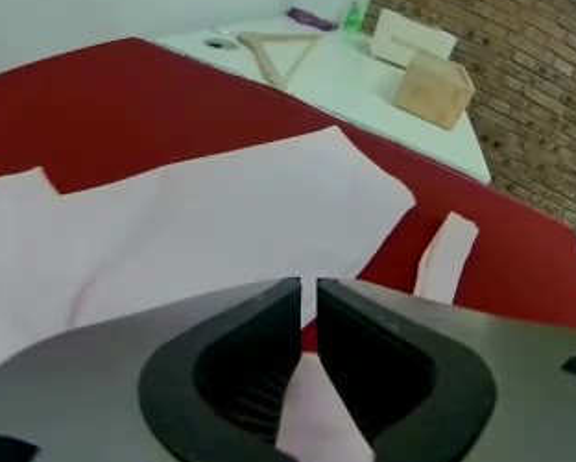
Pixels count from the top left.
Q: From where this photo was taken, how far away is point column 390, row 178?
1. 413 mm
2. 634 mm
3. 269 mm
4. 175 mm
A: 3.
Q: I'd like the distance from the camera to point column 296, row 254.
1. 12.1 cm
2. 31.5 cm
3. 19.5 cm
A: 3.
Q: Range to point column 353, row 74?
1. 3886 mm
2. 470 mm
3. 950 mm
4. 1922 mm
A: 2.
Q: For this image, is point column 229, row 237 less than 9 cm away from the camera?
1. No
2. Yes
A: 1.
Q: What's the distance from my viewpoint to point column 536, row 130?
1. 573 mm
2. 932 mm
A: 2.
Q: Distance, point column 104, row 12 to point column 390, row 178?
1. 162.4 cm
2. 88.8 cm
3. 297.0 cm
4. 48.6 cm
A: 4.
